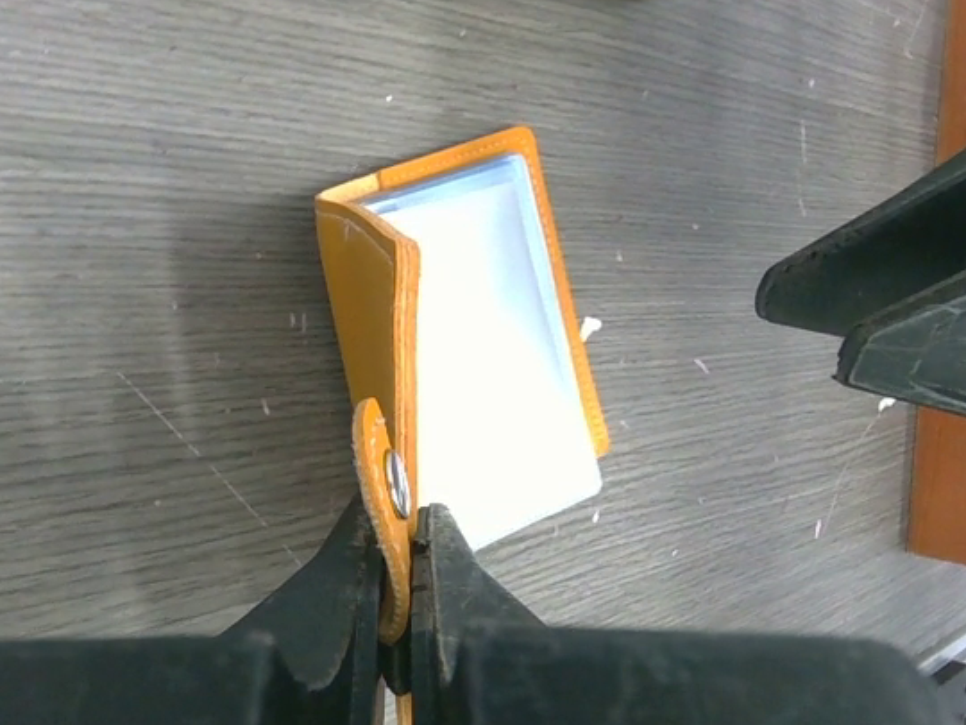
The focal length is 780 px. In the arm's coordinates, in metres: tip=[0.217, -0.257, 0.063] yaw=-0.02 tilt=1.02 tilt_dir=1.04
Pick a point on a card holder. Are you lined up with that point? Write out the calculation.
Card holder: pixel (462, 351)
Spot straight below the gripper: (274, 497)
Offset right in the picture: about 0.048 m
Offset up in the picture: about 0.036 m
Picture right, in the arm's axes = (cos(yaw), sin(yaw)) = (cos(-0.02), sin(-0.02)) = (1.000, -0.020)
Picture up, in the arm's axes = (-sin(yaw), cos(yaw)) = (0.020, 1.000)
Move = offset right * picture right + offset up * picture up = 0.048 * (1.000, -0.020) + 0.036 * (0.020, 1.000) = (0.049, 0.035) m
Goal = tip + move = (0.217, -0.257) + (0.049, 0.035) = (0.266, -0.222) m
Length of the move = sqrt(0.049^2 + 0.035^2) = 0.060 m
Lined up (within 0.02 m)? 0.060 >= 0.02, so no
